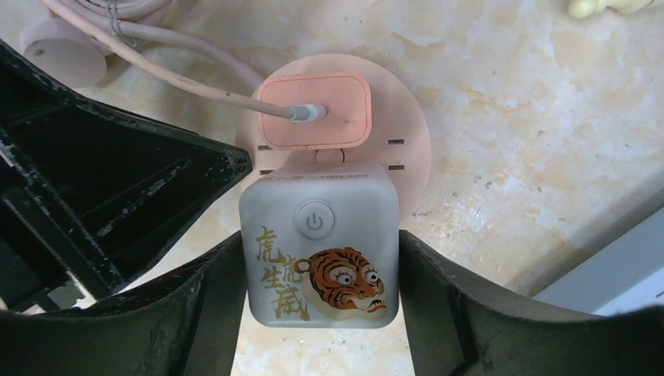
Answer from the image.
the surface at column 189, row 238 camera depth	21.9 cm.
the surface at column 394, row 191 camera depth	11.5 cm.
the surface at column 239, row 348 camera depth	23.2 cm.
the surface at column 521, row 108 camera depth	18.4 cm.
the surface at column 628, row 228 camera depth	18.9 cm.
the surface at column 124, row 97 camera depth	20.6 cm.
